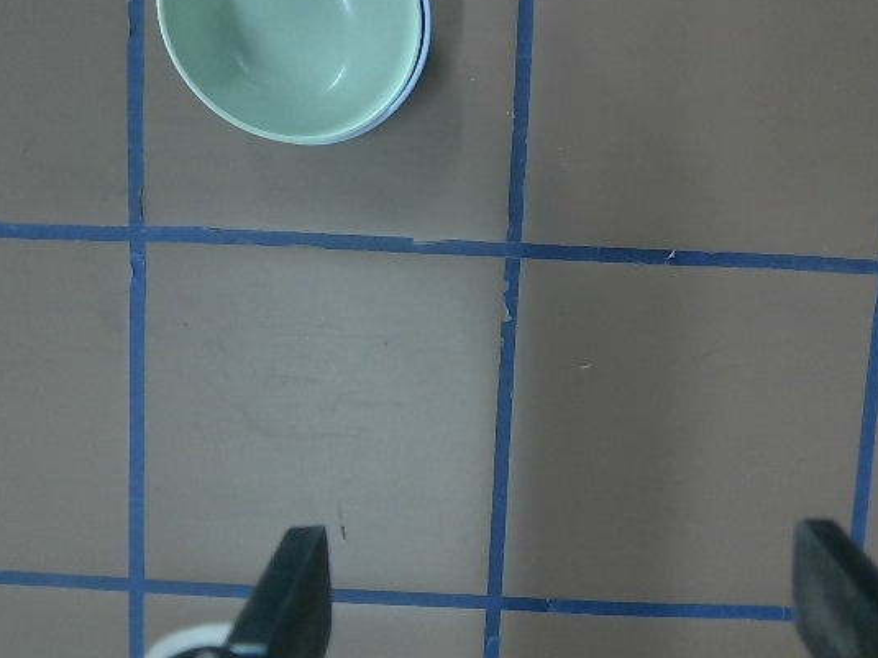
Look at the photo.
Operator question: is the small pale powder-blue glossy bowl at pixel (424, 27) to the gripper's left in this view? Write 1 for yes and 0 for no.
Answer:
1
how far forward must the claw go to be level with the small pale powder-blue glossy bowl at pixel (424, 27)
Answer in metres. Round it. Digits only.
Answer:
0.29
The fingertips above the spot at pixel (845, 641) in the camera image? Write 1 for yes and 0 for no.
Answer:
1
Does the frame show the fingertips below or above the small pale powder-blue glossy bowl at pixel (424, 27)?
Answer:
below
